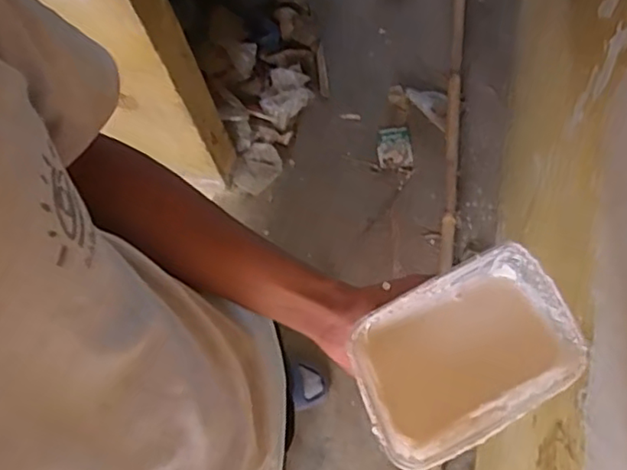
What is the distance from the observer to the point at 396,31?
1734 mm

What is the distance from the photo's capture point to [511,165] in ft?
4.832

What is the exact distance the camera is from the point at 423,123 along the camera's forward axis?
1617 millimetres

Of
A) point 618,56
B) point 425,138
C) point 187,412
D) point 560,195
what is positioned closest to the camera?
point 187,412

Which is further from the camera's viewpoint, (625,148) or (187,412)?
(625,148)

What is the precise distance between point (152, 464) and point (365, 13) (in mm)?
1671

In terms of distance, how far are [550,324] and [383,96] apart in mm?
1269

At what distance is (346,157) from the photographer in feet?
5.450

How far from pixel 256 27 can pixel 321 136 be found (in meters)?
0.335

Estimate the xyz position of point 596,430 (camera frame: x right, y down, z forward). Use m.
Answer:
(0.333, 0.229, 0.693)

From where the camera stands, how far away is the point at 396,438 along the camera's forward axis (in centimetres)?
45.9

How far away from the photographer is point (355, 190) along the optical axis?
1.645 meters

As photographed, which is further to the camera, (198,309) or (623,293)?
(623,293)

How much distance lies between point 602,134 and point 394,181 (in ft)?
2.800

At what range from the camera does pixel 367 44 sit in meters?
1.739

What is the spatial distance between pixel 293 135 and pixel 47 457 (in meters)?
1.436

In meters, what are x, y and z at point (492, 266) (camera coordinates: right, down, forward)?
(0.148, 0.025, 0.493)

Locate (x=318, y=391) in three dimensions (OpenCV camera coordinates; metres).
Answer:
(0.018, 0.361, 1.459)

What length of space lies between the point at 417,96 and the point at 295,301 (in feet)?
4.056

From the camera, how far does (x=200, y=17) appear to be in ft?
5.254

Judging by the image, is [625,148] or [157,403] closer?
[157,403]

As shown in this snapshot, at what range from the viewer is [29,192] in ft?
0.919

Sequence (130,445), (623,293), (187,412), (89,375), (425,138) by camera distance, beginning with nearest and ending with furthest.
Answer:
(89,375), (130,445), (187,412), (623,293), (425,138)
